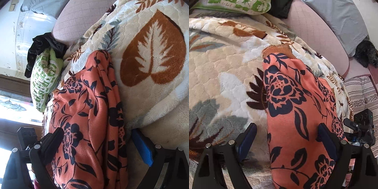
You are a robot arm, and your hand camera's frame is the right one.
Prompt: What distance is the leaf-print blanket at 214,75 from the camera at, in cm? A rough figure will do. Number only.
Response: 10

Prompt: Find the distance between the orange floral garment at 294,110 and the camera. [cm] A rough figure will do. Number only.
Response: 10

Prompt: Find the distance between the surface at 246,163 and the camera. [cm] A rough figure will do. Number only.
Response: 8

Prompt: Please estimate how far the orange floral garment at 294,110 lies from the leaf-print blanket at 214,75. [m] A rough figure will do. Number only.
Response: 0.12

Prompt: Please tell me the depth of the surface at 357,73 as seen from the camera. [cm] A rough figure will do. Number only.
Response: 61

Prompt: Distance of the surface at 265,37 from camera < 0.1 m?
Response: No.

